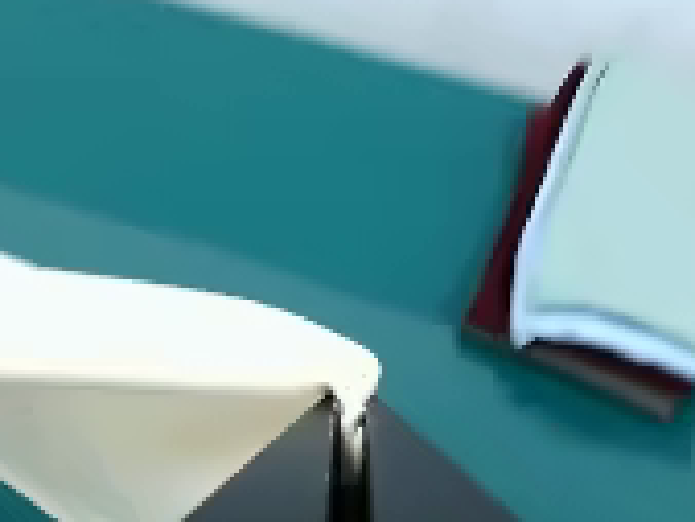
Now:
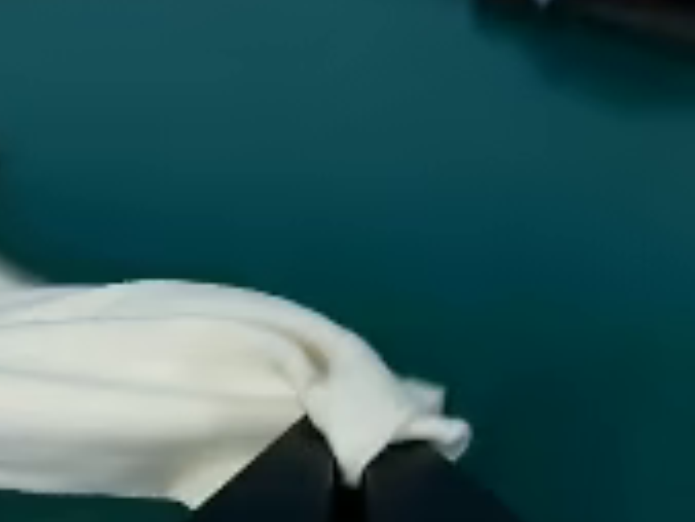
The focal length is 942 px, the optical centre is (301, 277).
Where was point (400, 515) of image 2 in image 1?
on the gripper
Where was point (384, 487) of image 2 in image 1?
on the gripper
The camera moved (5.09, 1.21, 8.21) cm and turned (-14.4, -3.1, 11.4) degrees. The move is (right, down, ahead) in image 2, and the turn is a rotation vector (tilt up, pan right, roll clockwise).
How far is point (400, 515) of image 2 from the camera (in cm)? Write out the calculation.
Same point in image 1: it moves with the camera, so can't triangulate
Depth by eye ~ 12.0 cm
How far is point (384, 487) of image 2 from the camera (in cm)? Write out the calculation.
Same point in image 1: it moves with the camera, so can't triangulate
Depth by eye ~ 13.1 cm
